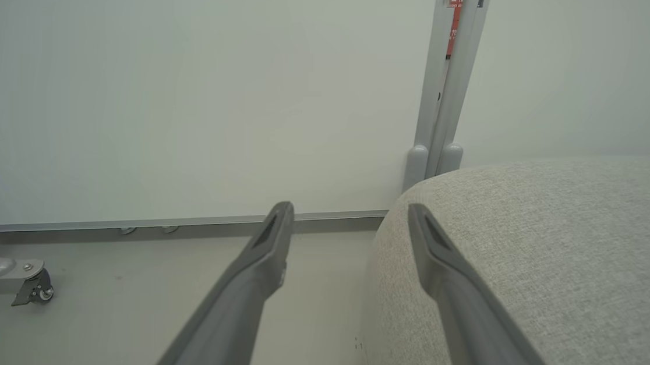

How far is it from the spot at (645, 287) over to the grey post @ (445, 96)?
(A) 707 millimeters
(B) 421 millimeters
B
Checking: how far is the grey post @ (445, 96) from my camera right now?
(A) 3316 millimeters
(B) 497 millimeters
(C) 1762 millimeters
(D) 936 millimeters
B
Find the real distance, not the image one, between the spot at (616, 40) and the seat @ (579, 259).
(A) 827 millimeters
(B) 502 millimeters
B
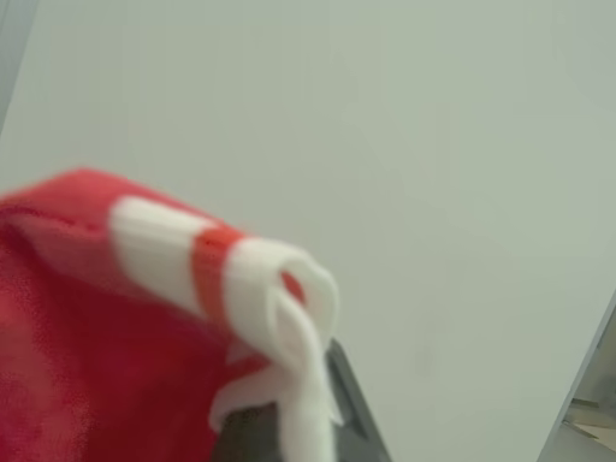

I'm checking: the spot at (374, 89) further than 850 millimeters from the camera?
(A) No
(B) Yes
A
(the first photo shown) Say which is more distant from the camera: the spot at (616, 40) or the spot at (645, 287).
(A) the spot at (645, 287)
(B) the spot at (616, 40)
B
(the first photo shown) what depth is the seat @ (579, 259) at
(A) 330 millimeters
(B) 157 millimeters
B
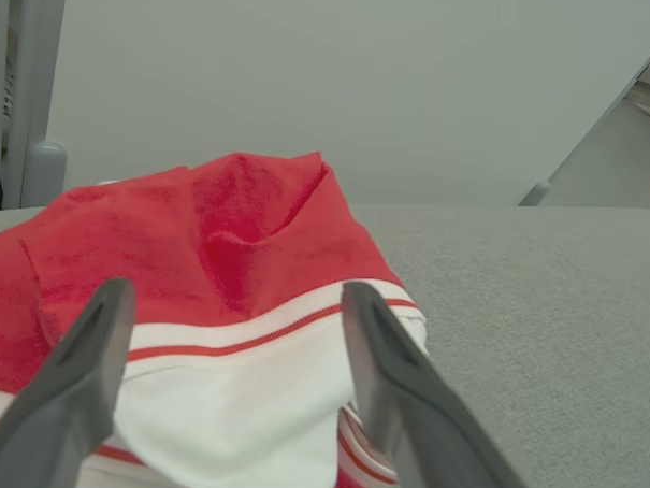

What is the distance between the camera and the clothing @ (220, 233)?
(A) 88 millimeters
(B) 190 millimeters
B
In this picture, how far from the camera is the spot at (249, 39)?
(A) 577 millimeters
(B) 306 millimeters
A
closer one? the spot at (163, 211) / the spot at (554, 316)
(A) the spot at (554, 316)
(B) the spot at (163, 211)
B
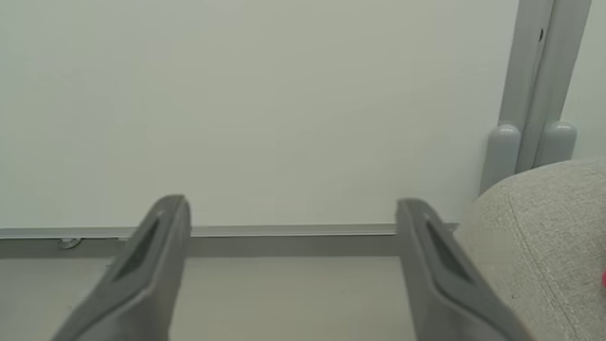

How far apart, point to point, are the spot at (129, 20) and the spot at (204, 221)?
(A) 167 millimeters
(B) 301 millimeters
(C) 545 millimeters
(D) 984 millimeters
B
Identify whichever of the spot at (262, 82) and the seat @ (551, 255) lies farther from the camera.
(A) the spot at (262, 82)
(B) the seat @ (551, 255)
A
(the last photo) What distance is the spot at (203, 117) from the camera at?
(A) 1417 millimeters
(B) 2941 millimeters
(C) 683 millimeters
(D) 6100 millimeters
C
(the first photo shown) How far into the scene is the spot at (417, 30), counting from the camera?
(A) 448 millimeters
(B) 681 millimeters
A
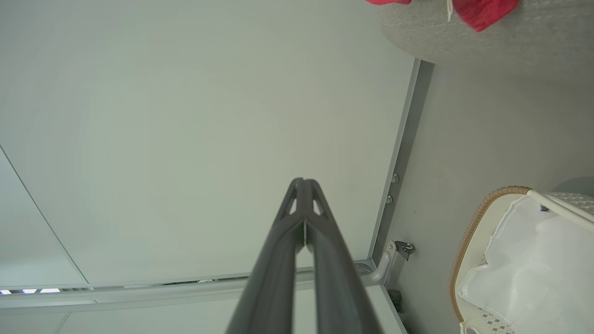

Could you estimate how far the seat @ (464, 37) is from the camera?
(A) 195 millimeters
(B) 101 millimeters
A
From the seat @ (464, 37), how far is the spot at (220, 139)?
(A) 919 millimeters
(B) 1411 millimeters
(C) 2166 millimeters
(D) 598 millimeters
D
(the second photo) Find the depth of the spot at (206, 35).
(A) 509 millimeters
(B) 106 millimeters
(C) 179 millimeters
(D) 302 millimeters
A
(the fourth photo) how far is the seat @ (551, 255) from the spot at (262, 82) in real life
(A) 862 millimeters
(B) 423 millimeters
B
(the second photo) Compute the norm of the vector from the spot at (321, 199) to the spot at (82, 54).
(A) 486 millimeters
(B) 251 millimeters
B
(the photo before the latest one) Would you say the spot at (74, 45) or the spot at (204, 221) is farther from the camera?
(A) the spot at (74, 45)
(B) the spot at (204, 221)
B
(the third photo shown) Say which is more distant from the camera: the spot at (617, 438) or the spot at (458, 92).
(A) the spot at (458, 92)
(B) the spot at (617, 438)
A
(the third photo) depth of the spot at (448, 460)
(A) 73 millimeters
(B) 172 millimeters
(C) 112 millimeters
A
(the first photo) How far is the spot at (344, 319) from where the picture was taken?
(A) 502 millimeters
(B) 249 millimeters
A
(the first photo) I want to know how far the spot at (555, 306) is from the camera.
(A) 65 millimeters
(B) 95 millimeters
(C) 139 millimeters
C
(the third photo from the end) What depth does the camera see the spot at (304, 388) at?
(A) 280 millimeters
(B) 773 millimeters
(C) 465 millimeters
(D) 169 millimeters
D
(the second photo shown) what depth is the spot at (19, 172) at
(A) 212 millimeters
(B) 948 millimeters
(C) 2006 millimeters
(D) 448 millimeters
D
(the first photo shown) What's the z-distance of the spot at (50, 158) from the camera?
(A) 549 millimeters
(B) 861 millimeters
A
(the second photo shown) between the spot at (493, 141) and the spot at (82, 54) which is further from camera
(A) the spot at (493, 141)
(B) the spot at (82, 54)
A
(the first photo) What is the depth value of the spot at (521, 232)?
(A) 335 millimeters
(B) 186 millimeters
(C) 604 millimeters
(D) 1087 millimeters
B
